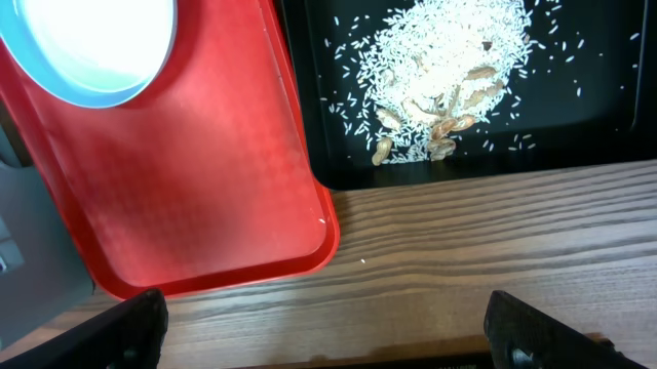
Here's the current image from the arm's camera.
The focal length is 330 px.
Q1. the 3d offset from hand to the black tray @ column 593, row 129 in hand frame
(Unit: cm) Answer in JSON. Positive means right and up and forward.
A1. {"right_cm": 21.4, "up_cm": 0.1, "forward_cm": 18.9}

